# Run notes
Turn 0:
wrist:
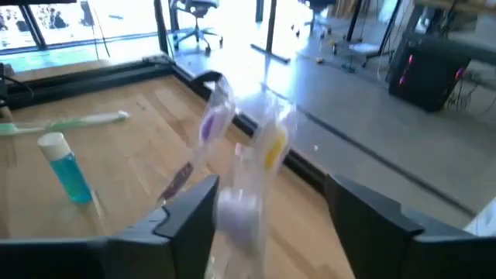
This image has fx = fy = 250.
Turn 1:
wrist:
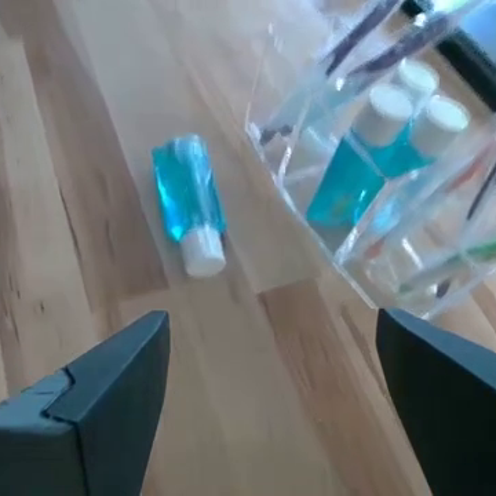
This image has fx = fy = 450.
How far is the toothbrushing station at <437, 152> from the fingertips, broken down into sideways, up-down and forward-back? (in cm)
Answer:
right by 8.4 centimeters, up by 2.4 centimeters and forward by 11.8 centimeters
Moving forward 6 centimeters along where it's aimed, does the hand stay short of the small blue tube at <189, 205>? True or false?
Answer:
true
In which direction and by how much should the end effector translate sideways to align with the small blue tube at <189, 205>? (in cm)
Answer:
left by 3.9 centimeters
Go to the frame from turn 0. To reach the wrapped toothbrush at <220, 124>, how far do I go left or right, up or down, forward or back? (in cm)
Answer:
left by 3.4 centimeters, up by 0.2 centimeters and forward by 7.7 centimeters
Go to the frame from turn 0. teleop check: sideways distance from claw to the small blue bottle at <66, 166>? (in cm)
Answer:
left by 21.4 centimeters
